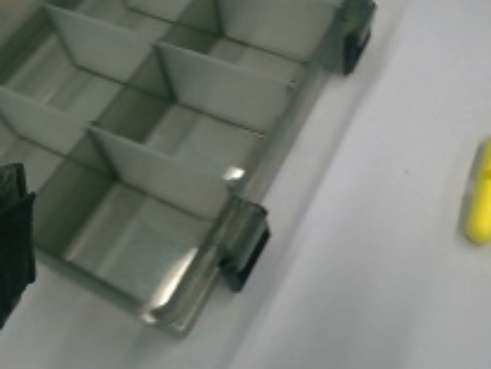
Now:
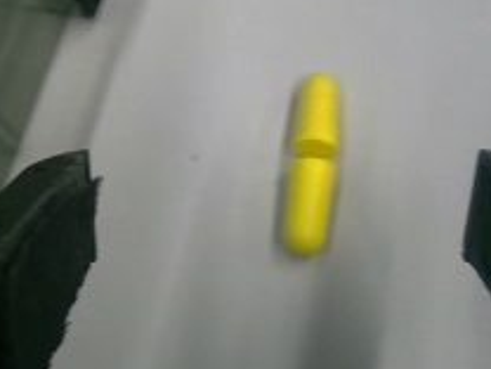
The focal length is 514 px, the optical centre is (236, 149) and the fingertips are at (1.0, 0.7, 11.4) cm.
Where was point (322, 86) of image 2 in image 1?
out of view
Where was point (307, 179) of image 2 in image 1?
[488, 193]
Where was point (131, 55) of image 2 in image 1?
[369, 103]
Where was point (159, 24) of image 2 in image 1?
[390, 88]
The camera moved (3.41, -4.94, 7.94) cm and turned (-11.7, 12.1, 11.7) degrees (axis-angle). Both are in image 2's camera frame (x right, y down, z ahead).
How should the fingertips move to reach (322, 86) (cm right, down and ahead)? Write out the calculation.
Same point in image 1: out of view, so can't triangulate
Depth by eye ≈ 14.6 cm
Right of the camera = (x - centre x) * depth / focal length = (322 - 236) * 14.6 / 514 = 2.4 cm
Down from the camera = (y - centre y) * depth / focal length = (86 - 149) * 14.6 / 514 = -1.8 cm
Offset = (right, down, depth) - fingertips = (2.4, -1.8, 14.6) - (1.0, 0.7, 11.4) = (1.4, -2.5, 3.2) cm
If I closed now, would that point be between the fingertips? no
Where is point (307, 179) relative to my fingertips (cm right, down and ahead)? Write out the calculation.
Same point in image 1: (488, 193)
Lens distortion: small
With the camera's turn undone = (488, 193) rotated by (11.7, -12.1, -11.7) degrees = (360, 50)
Disparity in y = 50 - 179 = -129 px
Pixels from centre = 50 - 149 = -99 px
Depth = (focal length * move down - pixels from centre * move ahead) / disparity = (514 * (-4.94) - (-99) * 7.94) / (-129) = (-2539.16 - (-786.06)) / (-129) = -1753.1 / (-129) = 13.6 cm
Right of the camera = (x - centre x) * depth / focal length = (307 - 236) * 13.6 / 514 = 1.9 cm
Down from the camera = (y - centre y) * depth / focal length = (179 - 149) * 13.6 / 514 = 0.8 cm
Offset = (right, down, depth) - fingertips = (1.9, 0.8, 13.6) - (1.0, 0.7, 11.4) = (0.9, 0.1, 2.2) cm
If I closed now, would that point be between the fingertips? no
